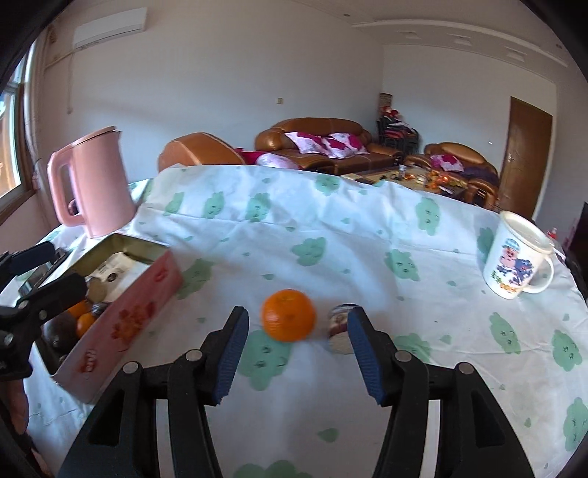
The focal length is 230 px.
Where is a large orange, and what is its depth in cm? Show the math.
Location: (289, 316)
Opposite edges: (261, 320), (315, 311)
Size in pixels = sqrt((315 - 261)^2 + (320 - 311)^2) = 55 px
Real size ≈ 4.4 cm
Distance from the camera = focal length * real size / size in pixels = 230 * 4.4 / 55 = 18.4 cm
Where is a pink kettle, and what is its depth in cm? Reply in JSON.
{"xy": [105, 203], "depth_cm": 32.3}
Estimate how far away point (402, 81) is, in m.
3.050
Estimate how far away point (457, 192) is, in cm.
157.7
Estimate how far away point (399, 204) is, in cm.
32.8
